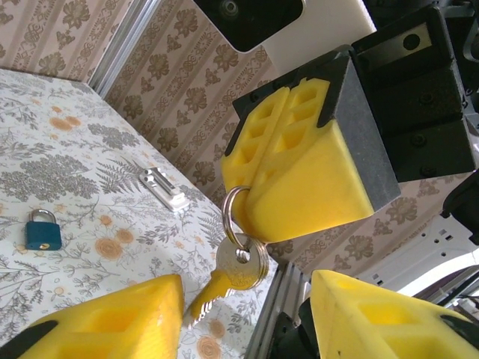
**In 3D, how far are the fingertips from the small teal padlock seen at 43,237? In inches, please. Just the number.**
14.1

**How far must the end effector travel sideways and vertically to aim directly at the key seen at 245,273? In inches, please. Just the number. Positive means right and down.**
[0.0, -0.3]

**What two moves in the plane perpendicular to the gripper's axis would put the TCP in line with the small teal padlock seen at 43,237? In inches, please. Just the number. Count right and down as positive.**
[-9.7, 5.8]

